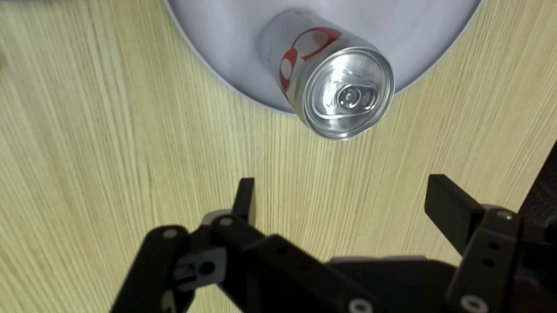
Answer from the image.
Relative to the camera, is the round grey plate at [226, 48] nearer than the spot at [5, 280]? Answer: yes
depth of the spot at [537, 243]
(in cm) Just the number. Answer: 10.6
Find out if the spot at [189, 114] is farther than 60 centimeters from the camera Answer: no
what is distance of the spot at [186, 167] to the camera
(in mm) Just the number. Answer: 290
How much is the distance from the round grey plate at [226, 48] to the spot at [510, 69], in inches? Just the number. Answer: 11.7
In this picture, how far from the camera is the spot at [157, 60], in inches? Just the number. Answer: 9.3
